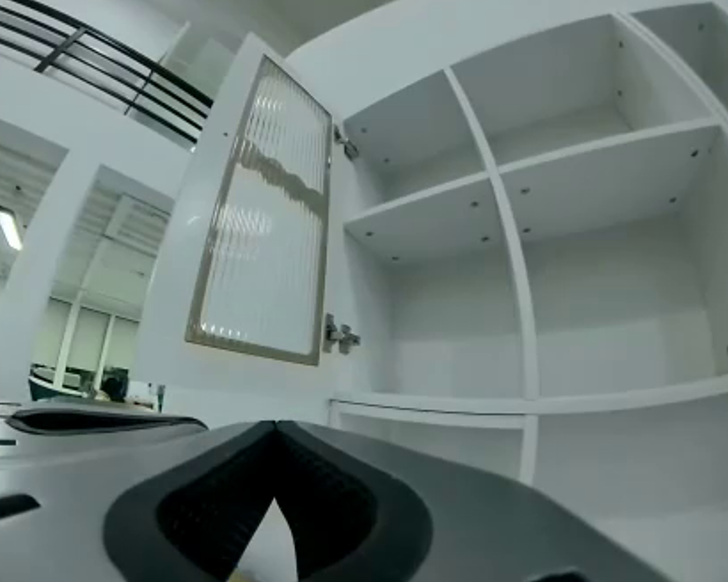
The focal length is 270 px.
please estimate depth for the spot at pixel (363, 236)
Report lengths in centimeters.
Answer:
54.5cm, roughly.
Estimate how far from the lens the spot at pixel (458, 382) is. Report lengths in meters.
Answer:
Around 0.543m.
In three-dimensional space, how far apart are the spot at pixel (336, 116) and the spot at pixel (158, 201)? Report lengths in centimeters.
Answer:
About 149.6cm apart.
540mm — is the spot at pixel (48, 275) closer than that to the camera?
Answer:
no
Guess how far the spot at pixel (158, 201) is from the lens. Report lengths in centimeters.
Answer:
Somewhere near 137.1cm.
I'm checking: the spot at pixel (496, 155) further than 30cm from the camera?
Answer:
yes
